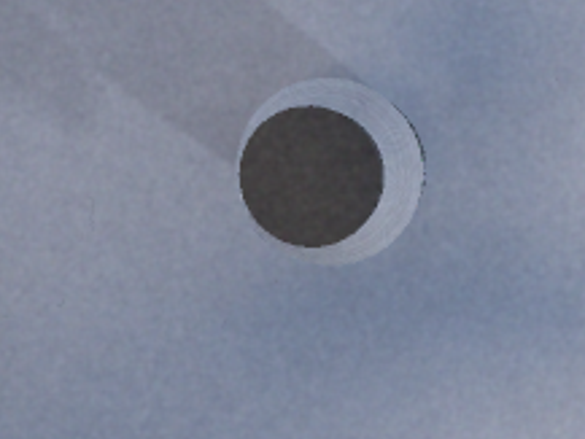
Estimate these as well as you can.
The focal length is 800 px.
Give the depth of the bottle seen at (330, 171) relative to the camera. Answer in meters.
0.173
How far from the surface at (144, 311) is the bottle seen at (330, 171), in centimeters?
13.7
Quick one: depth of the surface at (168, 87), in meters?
0.281
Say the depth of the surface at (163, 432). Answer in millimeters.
293
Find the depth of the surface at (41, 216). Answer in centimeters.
29.3
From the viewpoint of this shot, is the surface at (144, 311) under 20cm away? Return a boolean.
False
